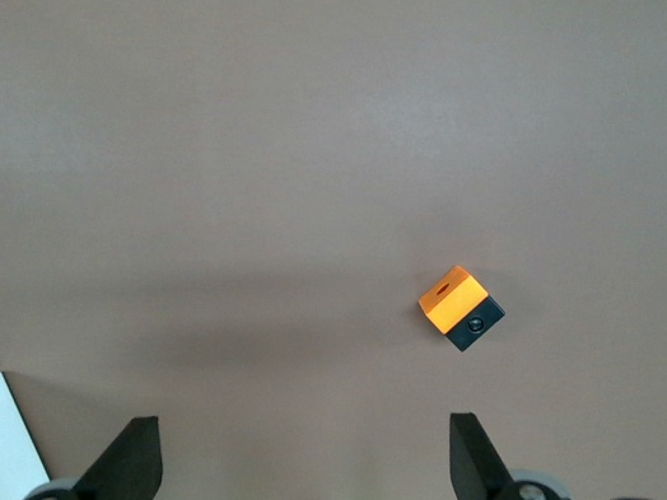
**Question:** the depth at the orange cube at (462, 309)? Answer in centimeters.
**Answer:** Approximately 58.0 centimeters.

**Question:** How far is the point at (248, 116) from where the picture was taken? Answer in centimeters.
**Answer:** Approximately 63.0 centimeters.

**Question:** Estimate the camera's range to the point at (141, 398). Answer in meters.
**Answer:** Approximately 0.690 meters.

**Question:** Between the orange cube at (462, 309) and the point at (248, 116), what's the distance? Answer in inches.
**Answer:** Approximately 14.1 inches.

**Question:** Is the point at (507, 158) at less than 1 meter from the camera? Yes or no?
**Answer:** Yes.

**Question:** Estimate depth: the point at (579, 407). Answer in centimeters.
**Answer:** Approximately 66.9 centimeters.

